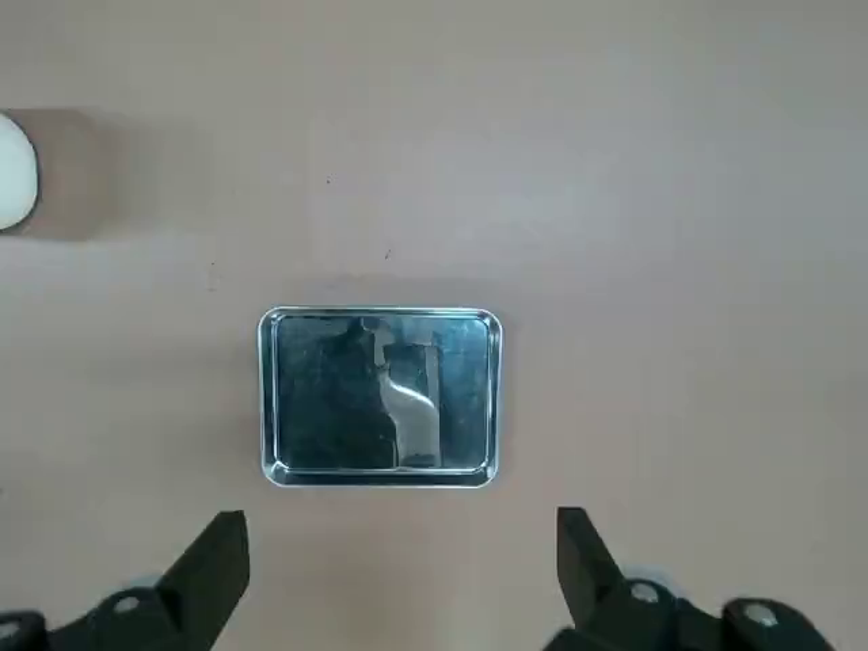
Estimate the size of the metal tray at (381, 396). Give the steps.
Physical span ≈ 26.6 cm
Edges: (261, 395), (499, 397)
Apparent span = √((499 - 261)² + (397 - 395)²) = 238 px
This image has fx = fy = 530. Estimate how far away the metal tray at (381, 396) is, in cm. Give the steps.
Depth = focal length × physical span / apparent span = 530 × 26.6 / 238 = 59.2 cm
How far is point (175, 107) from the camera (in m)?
0.552
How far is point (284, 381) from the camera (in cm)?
58.5
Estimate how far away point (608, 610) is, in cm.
9.3
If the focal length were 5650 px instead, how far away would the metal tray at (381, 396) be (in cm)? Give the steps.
Depth = focal length × physical span / apparent span = 5650 × 26.6 / 238 = 631.5 cm
